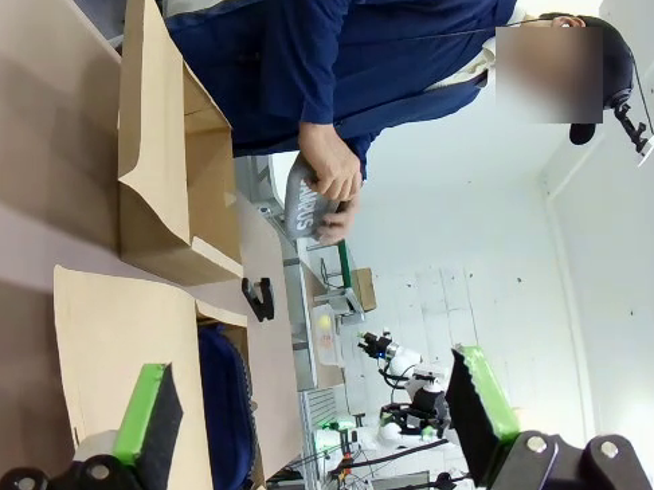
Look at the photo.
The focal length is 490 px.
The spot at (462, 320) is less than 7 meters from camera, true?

Yes.

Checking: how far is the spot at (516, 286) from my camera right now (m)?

3.889 meters.

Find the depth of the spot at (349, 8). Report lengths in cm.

70.1 centimeters.

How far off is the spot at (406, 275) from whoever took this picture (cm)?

410.1 centimeters.

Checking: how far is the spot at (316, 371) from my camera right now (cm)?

211.7 centimeters.

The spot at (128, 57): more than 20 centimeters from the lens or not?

Yes.

